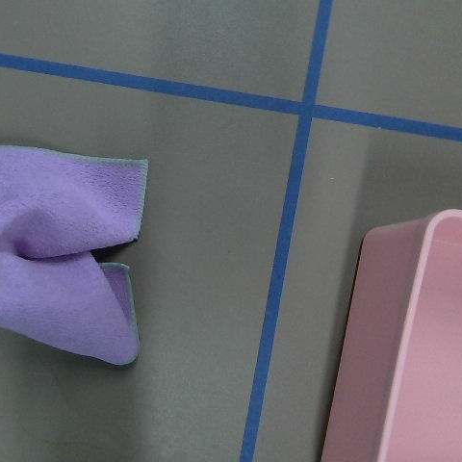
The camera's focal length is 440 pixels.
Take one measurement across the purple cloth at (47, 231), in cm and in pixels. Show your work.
True size: about 13.8 cm
Endpoints: (42, 342), (52, 151)
Apparent size = sqrt((52 - 42)^2 + (342 - 151)^2) = 191 px
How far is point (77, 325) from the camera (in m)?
0.285
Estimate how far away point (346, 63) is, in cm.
34.5
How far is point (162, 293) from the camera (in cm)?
34.9
